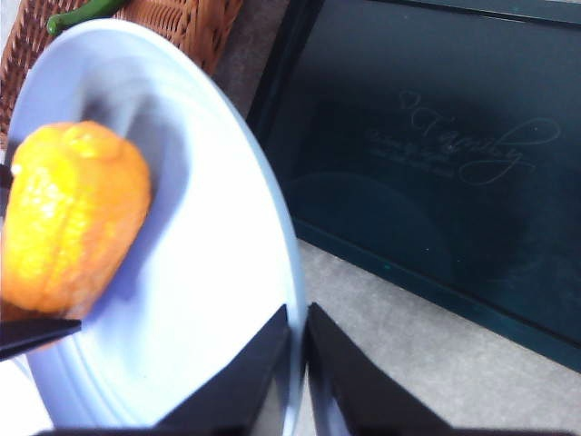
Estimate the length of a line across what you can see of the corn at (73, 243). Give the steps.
Real span ≈ 7.9 cm
Endpoints: (64, 315), (89, 120)
Span in pixels = √((89 − 64)² + (315 − 120)²) = 197 px
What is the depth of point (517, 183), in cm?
20.4
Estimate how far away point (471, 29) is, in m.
0.222
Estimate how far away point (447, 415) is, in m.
0.211
